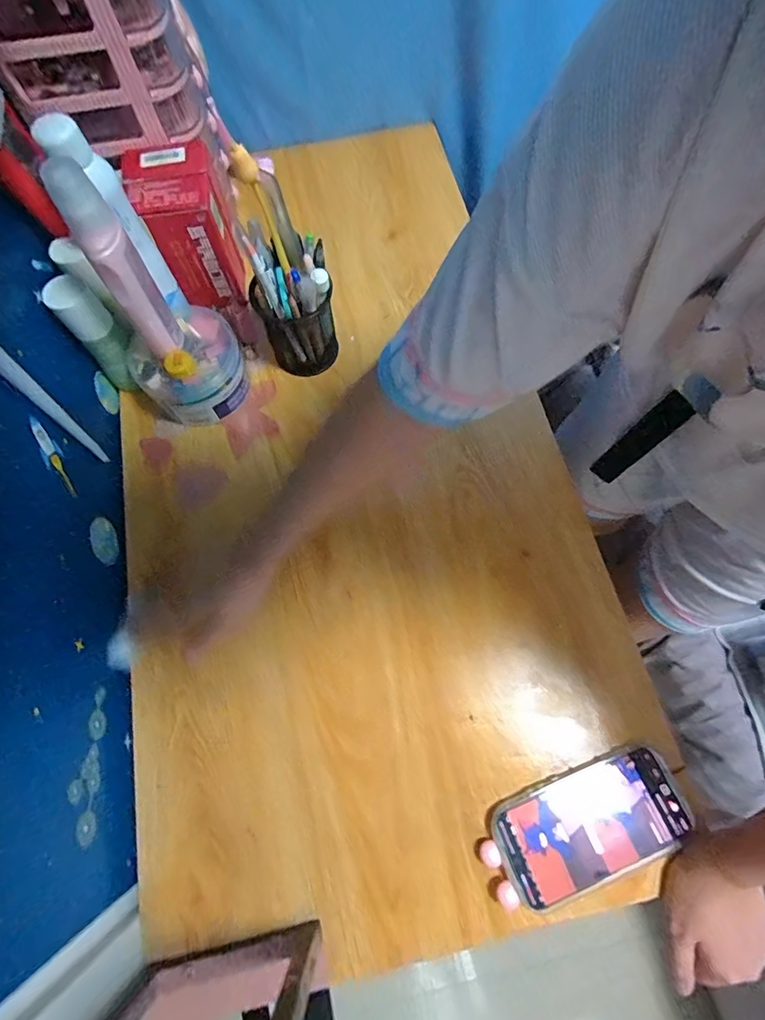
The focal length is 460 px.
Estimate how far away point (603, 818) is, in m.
0.393
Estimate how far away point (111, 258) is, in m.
0.403
